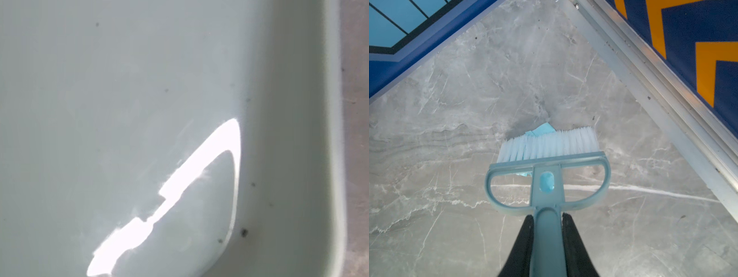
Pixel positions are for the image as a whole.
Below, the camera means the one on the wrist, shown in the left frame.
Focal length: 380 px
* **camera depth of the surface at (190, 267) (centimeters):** 10.2
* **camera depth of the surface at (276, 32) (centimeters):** 11.1
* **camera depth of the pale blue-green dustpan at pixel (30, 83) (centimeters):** 9.0
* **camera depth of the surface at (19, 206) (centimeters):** 8.8
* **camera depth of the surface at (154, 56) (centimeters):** 10.2
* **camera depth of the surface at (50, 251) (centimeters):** 9.0
